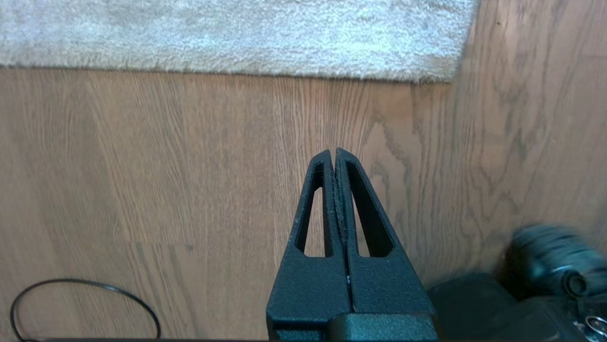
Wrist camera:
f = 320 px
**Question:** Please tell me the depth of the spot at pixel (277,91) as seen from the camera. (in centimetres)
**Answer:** 42.0

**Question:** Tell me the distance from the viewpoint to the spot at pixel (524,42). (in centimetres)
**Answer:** 38.3

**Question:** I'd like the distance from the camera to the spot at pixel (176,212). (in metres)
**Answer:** 0.504

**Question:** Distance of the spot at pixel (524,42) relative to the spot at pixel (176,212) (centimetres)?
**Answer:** 53.8

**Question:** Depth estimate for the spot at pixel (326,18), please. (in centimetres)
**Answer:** 37.3

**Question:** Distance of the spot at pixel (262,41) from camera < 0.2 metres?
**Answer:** no

